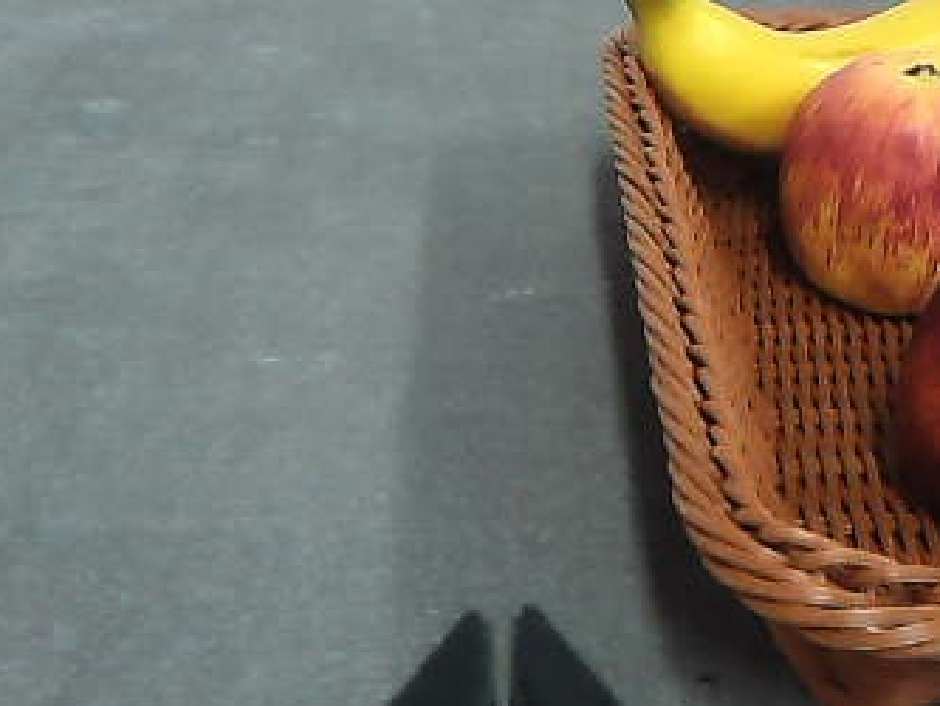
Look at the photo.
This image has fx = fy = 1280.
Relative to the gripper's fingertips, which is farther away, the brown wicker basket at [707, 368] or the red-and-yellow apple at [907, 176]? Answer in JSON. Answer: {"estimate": "red-and-yellow apple"}
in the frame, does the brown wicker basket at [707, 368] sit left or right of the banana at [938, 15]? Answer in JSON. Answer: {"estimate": "left"}
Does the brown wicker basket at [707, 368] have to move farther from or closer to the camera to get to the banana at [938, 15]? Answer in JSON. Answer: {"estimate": "farther"}
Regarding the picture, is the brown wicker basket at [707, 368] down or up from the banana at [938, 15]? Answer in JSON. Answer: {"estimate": "down"}
